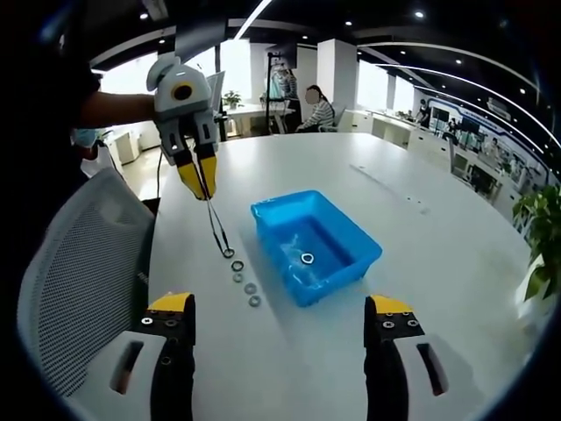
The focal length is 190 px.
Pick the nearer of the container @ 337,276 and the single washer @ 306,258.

container

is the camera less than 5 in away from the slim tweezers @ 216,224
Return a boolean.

False

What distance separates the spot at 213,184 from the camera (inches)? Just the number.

8

